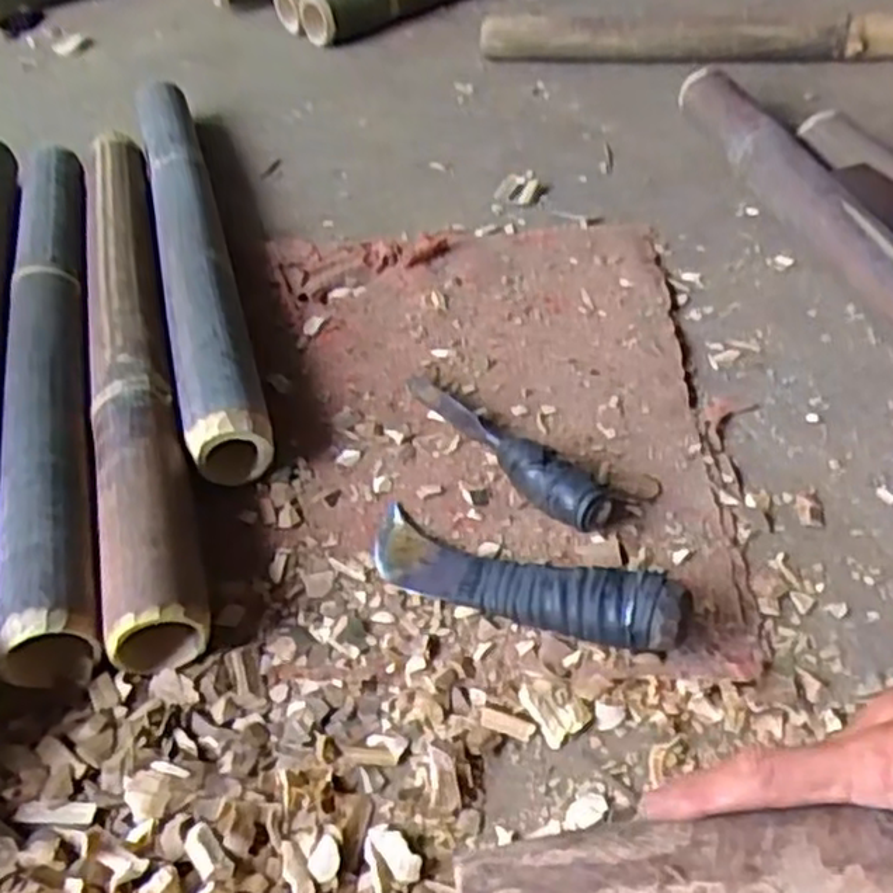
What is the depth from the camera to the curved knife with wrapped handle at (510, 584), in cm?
56.2
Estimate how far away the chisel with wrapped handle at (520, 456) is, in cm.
65.4
